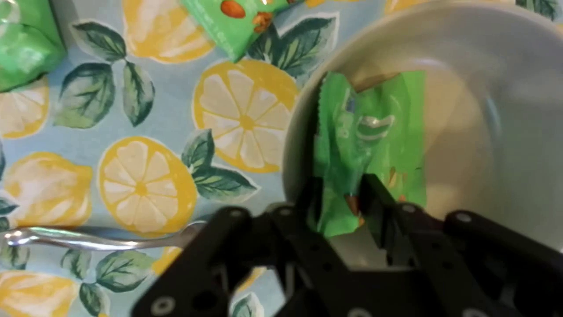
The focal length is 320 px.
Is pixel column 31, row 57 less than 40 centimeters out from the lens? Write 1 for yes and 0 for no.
1
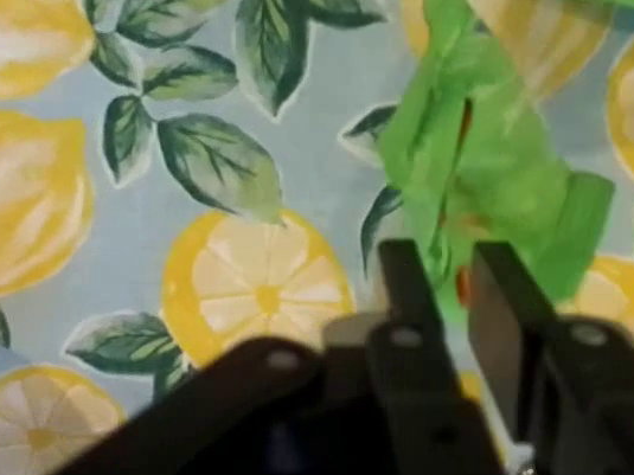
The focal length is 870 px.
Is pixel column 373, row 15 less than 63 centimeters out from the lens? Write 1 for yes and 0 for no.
1
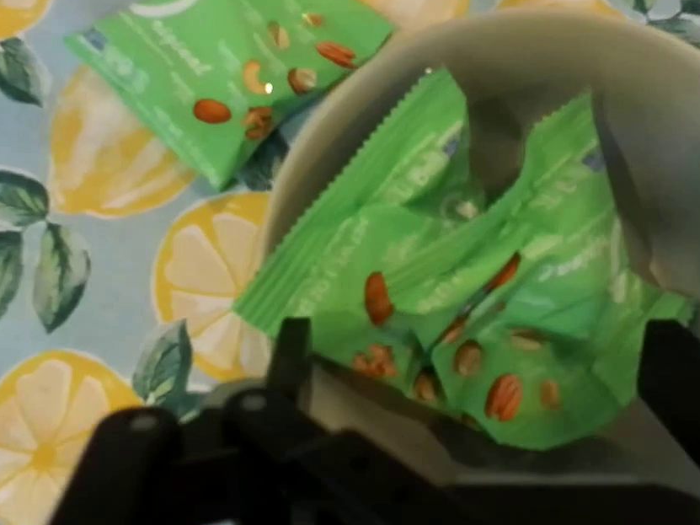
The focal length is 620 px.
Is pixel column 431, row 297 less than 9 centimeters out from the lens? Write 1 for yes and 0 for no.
0
